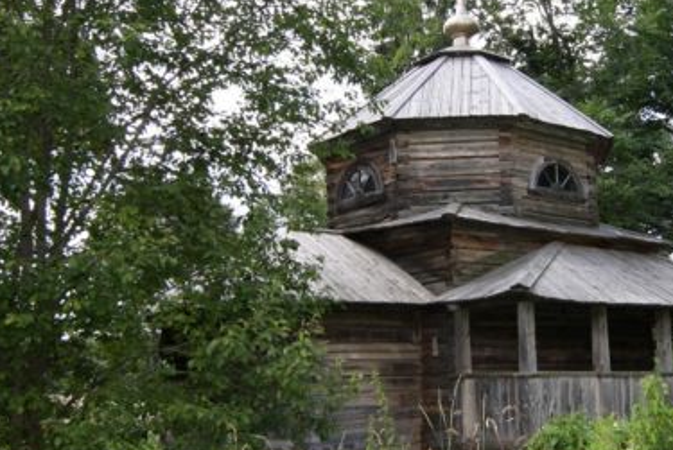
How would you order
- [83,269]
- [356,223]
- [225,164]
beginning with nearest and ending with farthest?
[83,269], [225,164], [356,223]

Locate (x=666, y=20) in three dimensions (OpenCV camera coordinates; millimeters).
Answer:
(10901, -6806, 30132)

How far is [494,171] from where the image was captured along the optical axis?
17004 millimetres

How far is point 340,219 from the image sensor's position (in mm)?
18532

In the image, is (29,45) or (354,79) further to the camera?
(354,79)

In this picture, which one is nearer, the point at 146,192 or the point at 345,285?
the point at 146,192

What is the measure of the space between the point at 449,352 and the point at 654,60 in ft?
56.4

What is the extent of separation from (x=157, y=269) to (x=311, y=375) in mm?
1439

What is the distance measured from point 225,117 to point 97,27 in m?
1.28

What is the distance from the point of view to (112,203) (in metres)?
7.69

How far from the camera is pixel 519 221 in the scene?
53.2 ft

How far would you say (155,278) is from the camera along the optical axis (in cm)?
730

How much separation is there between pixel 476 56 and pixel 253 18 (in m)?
12.1

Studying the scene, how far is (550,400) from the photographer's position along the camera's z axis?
12969 mm

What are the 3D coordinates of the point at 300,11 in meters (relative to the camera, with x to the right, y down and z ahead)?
(-0.29, -1.87, 8.43)

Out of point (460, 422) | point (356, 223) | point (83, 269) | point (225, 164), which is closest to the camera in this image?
point (83, 269)

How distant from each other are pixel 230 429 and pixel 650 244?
13060mm

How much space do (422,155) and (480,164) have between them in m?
1.07

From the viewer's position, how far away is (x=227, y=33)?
8.37 metres

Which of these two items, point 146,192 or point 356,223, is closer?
point 146,192

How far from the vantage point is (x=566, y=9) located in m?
31.3

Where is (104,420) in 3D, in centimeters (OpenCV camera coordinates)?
(-154, 133, 674)

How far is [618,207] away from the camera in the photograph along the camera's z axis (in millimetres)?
26461
